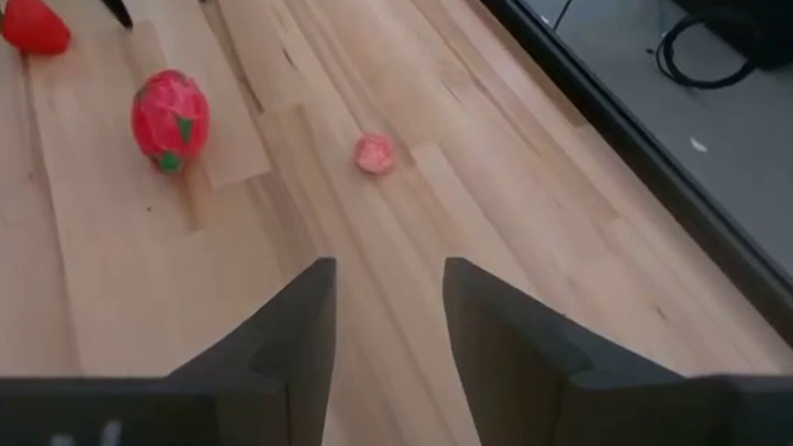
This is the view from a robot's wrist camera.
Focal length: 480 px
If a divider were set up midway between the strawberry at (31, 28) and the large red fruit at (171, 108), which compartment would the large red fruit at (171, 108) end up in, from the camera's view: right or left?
right
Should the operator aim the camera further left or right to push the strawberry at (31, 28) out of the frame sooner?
right
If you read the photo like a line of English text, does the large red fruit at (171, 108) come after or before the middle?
before
